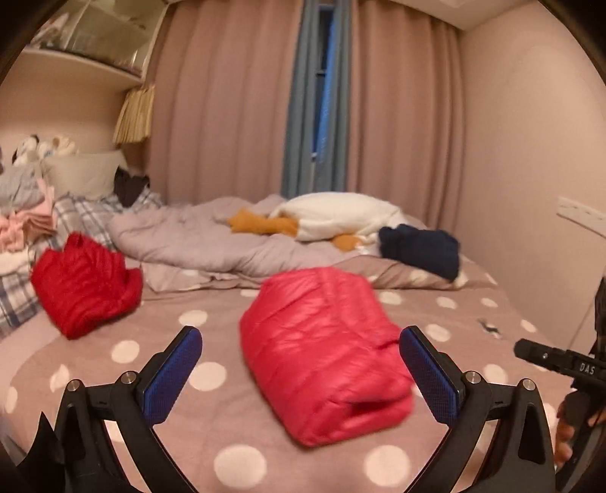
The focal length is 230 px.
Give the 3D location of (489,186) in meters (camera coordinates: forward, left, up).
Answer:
(1.042, -1.145, 0.455)

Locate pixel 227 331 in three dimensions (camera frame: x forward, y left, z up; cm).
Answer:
(45.6, 15.6, -14.8)

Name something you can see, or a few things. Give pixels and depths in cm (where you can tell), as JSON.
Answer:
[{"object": "pink-red puffer jacket", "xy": [322, 352], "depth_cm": 25.5}, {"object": "darker red folded jacket", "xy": [83, 284]}, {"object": "polka-dot bedspread", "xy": [197, 383], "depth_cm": 32.0}, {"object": "crumpled grey duvet", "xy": [212, 242], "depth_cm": 78.4}, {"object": "navy garment", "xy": [420, 250], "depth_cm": 68.9}, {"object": "white plush goose", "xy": [336, 216], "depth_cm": 81.5}]

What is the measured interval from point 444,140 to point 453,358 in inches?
56.69

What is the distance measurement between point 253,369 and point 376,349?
0.543ft

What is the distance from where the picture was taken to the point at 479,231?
3.835 ft

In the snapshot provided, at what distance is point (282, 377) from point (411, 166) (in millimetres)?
1472

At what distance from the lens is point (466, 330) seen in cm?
47.6

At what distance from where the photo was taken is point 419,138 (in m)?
1.225

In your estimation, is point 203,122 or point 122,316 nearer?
point 122,316

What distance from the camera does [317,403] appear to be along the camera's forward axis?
204 mm

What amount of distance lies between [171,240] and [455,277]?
101.0cm

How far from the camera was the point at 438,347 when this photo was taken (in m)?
0.429

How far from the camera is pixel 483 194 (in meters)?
1.107

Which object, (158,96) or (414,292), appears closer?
(414,292)

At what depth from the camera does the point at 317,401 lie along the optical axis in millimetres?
205

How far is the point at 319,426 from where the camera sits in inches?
7.83

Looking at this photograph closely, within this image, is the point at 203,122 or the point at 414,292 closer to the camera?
the point at 414,292
